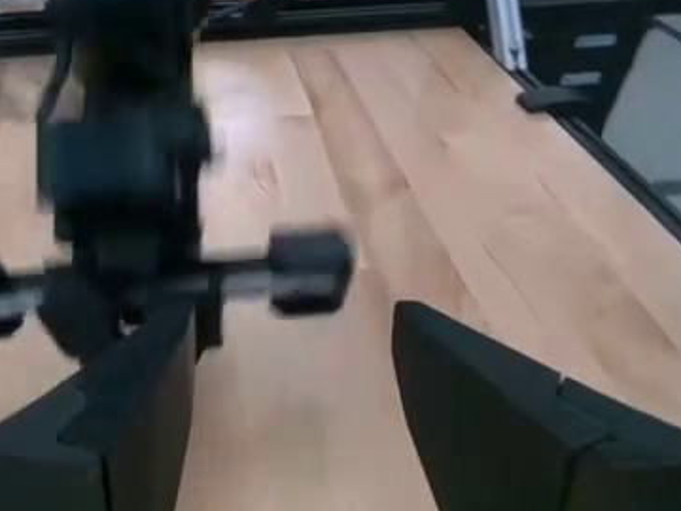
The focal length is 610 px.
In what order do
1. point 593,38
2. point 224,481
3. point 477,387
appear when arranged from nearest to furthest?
point 477,387 < point 224,481 < point 593,38

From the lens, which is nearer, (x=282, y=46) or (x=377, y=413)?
(x=377, y=413)

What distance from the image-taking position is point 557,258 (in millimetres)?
403

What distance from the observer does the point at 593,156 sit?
0.499 m

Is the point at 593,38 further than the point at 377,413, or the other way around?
the point at 593,38

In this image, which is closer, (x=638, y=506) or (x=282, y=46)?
(x=638, y=506)

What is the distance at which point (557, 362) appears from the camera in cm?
34.2

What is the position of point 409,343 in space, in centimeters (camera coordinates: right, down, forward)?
(1.0, 1.4, 10.0)

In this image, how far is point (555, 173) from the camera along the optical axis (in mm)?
475

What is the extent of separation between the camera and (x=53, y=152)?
19.8 centimetres

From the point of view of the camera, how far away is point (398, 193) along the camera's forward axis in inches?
17.40

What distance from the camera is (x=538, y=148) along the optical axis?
49.9 centimetres

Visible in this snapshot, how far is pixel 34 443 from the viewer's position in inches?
2.25

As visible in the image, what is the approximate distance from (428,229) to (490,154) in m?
0.113

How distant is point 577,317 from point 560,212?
0.097 meters

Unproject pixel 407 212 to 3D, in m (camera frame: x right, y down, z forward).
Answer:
(0.043, -0.029, 0.426)

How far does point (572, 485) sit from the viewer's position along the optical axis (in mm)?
64

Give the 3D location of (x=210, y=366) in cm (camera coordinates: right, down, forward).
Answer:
(-6.8, 5.8, 31.5)

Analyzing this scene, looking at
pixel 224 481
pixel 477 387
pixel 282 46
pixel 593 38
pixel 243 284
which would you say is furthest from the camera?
pixel 593 38

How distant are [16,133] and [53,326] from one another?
1.015 feet

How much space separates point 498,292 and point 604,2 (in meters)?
0.474

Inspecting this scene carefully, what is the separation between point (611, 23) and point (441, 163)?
37.4 centimetres

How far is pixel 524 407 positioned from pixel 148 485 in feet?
0.145
